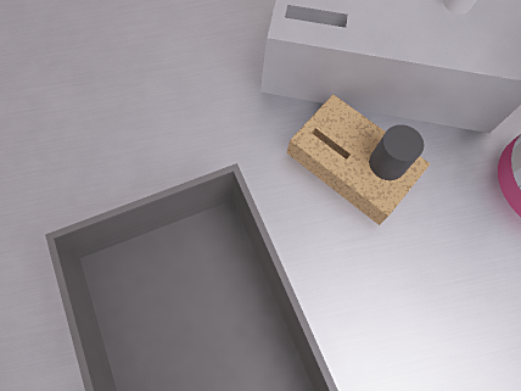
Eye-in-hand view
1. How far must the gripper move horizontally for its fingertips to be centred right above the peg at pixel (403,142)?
0.146 metres.
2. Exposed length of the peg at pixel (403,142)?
0.026 metres.
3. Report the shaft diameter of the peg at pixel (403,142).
0.019 metres.
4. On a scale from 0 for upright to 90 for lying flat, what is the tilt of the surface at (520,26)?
90 degrees.
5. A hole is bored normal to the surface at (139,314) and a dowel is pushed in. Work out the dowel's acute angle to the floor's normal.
0 degrees.
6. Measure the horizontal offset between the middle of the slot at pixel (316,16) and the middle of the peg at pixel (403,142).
0.078 metres.
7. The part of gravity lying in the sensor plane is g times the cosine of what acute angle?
71 degrees.
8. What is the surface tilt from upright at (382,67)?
0 degrees.
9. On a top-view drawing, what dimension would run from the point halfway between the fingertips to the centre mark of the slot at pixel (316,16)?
0.193 metres.
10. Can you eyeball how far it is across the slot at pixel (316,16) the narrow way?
0.009 metres.
